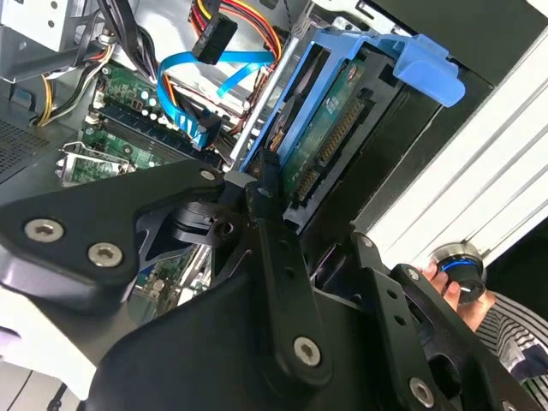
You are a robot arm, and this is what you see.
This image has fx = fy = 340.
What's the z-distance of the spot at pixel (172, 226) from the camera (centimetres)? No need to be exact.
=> 10 cm
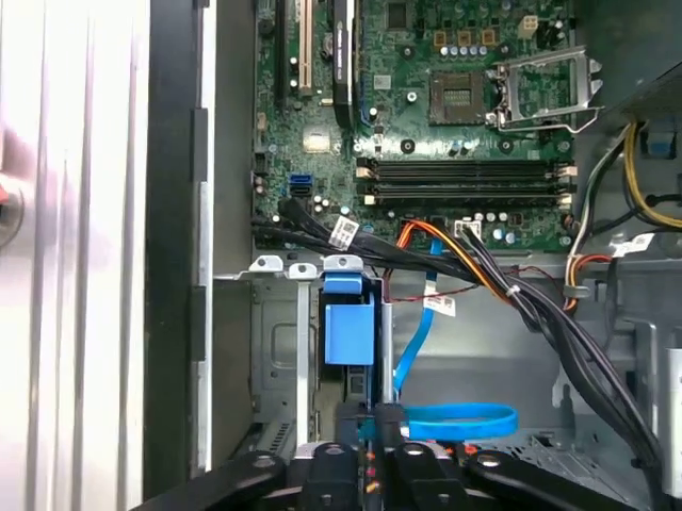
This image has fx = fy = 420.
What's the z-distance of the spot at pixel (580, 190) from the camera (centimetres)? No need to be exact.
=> 32 cm
